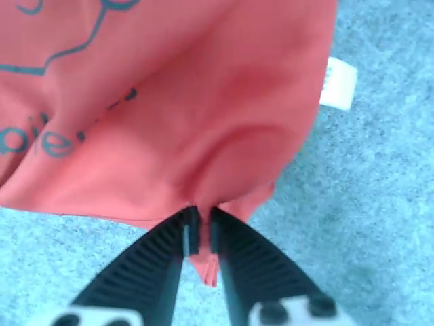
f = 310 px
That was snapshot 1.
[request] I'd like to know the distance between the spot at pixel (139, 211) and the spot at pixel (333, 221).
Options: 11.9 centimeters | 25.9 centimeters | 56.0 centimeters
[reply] 11.9 centimeters
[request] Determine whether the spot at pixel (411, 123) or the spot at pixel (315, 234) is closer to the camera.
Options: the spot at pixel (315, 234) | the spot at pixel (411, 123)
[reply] the spot at pixel (411, 123)
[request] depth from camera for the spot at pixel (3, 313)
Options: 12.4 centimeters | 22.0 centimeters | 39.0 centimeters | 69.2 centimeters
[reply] 22.0 centimeters
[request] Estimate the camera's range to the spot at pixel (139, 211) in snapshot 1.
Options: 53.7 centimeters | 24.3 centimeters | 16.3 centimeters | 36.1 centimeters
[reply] 16.3 centimeters
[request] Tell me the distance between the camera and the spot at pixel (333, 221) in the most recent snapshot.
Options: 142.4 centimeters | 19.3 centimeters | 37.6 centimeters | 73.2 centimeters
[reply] 19.3 centimeters
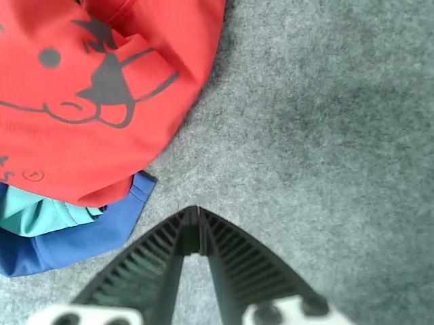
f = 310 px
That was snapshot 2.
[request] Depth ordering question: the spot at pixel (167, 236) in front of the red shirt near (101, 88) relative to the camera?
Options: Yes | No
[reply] Yes
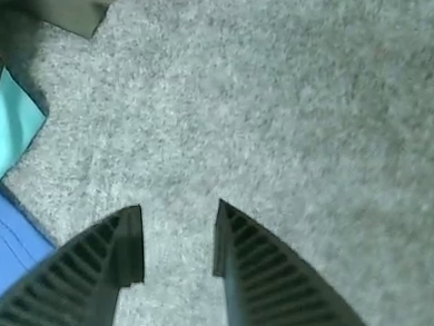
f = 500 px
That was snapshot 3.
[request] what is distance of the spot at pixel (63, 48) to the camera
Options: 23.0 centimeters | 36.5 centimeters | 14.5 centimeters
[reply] 23.0 centimeters
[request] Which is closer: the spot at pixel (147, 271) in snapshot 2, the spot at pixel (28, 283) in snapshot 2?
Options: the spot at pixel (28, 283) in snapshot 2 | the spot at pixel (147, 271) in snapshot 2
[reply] the spot at pixel (147, 271) in snapshot 2
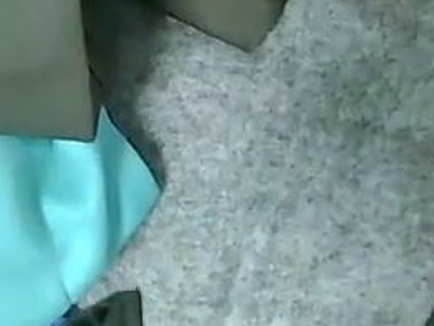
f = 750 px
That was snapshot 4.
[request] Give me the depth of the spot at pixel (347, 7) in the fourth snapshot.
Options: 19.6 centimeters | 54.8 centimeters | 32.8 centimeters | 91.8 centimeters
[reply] 19.6 centimeters
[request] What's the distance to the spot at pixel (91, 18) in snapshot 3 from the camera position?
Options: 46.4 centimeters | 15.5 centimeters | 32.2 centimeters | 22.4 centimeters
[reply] 22.4 centimeters
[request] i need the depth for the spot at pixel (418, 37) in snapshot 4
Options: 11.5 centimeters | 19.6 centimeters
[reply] 19.6 centimeters
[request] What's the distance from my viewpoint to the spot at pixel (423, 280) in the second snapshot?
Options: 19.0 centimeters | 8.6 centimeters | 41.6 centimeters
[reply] 19.0 centimeters
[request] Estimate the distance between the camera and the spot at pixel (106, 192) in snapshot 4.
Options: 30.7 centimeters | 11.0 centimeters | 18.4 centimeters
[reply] 18.4 centimeters
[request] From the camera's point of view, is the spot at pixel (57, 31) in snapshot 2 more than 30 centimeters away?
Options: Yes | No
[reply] No
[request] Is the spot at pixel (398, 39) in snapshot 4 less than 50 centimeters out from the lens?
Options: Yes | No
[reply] Yes
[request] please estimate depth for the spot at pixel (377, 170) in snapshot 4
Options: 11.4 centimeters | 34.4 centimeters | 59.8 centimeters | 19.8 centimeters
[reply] 19.8 centimeters
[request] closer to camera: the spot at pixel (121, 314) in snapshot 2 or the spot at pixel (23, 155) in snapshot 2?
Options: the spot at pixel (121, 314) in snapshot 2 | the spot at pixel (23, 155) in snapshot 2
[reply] the spot at pixel (121, 314) in snapshot 2
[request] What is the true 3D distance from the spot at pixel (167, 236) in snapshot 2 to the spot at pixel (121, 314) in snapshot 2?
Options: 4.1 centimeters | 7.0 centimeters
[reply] 4.1 centimeters
